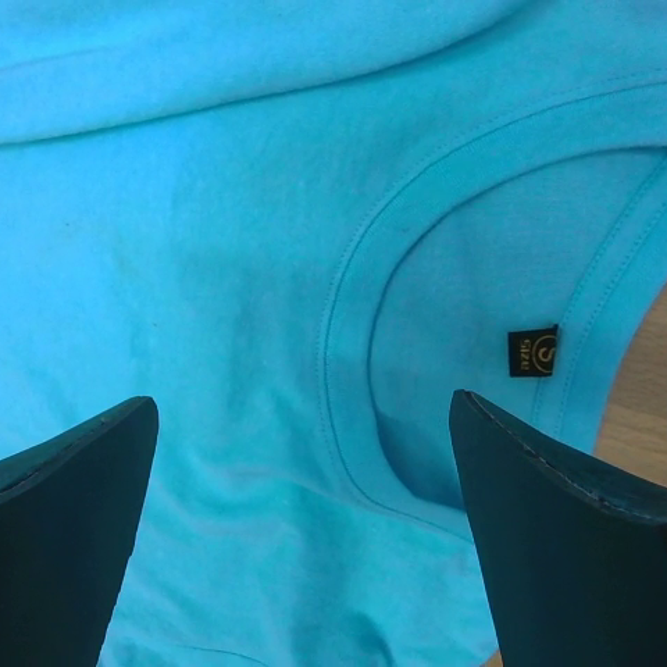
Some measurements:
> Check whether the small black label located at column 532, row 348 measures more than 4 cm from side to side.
nope
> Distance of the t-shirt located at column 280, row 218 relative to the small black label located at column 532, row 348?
approx 10.1 cm
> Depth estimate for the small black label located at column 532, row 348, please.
It's 19.0 cm away.
